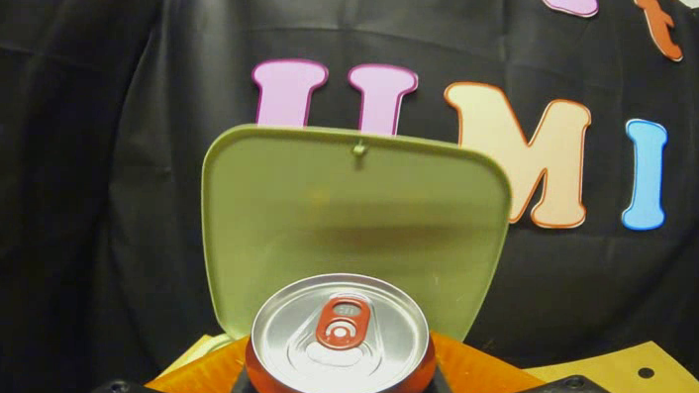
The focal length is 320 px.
Can you tell how far the point at 228,248 is from the camera (centimeters)? Leave out the unit. 19.7
Say the depth of the point at 79,170. Give it in centimeters. Leave out the unit. 44.8
In this picture, how far from the camera is the point at 482,29 (centimeters)? Leave out the unit. 51.3
From this vantage point, how far off is the point at 374,165 (centimeters)? Leave out the unit. 17.8
Guess how far the point at 106,311 is from the lens. Give it in centimeters. Leave out the unit. 53.3
